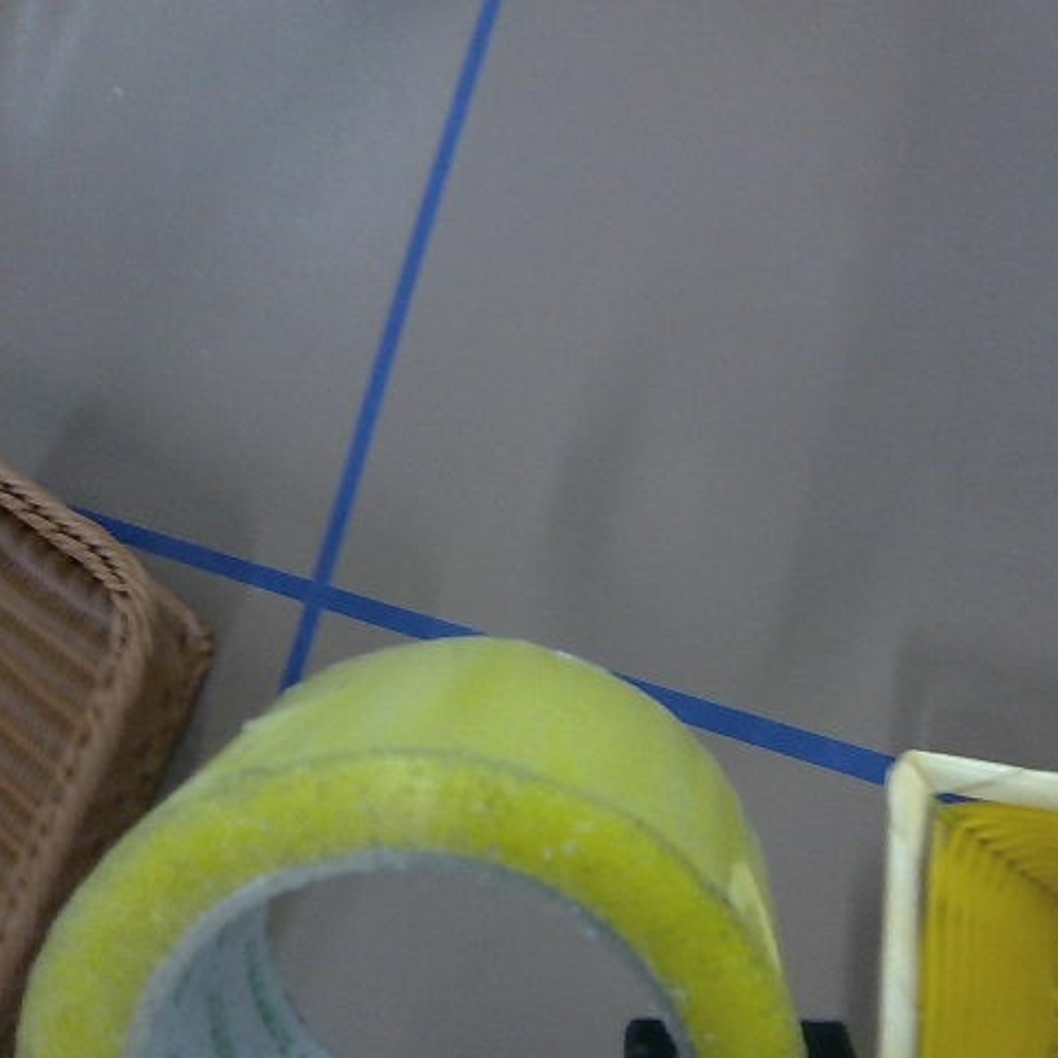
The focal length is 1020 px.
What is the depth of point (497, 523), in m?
0.42
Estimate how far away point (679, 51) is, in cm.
43.7
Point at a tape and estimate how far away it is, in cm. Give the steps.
Position in the image: (499, 754)
Edge pixels: (115, 848), (757, 848)
Apparent span = 757 - 115 = 642 px
Real span ≈ 7.2 cm
Distance from the camera = focal length · real span / apparent span = 1020 · 7.2 / 642 = 11.4 cm
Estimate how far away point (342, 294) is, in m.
0.48
